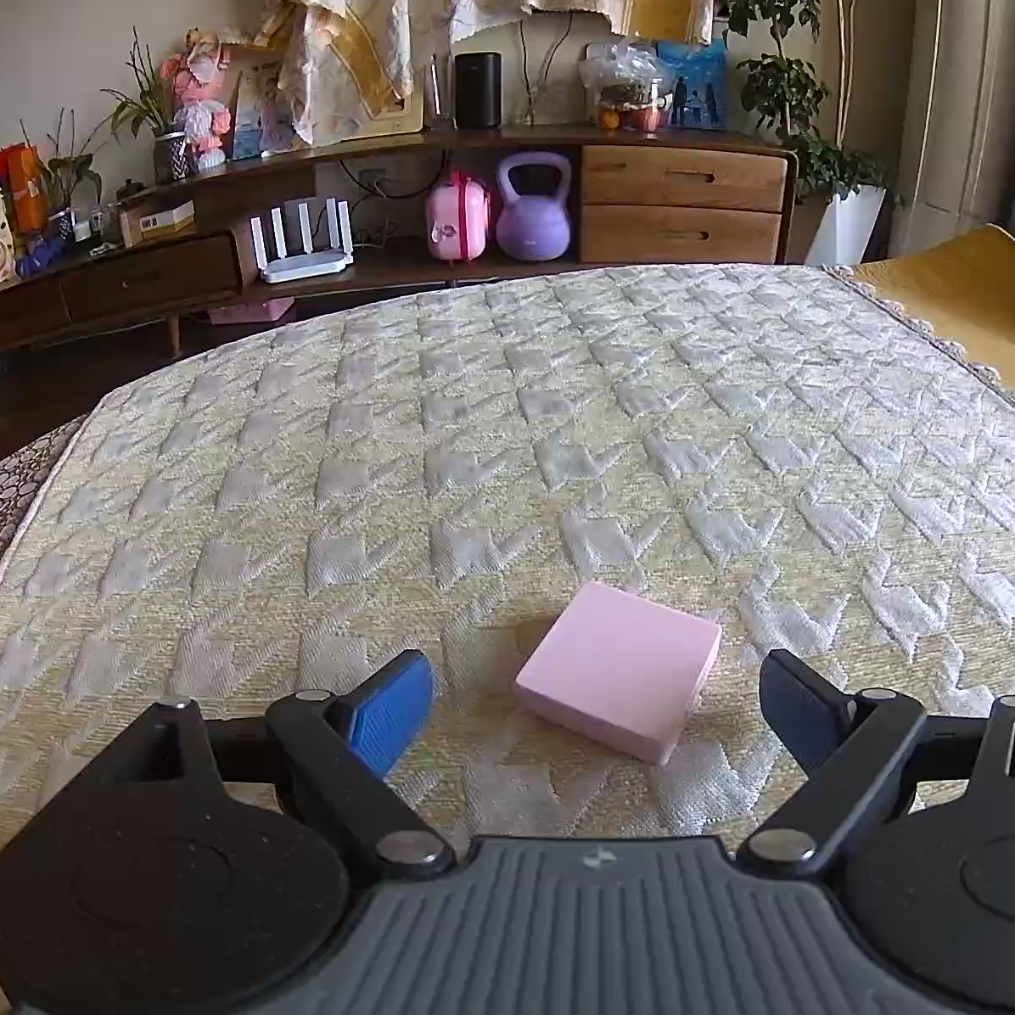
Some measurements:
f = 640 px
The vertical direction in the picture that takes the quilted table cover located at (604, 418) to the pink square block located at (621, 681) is down.
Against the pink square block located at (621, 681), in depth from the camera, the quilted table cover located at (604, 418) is farther.
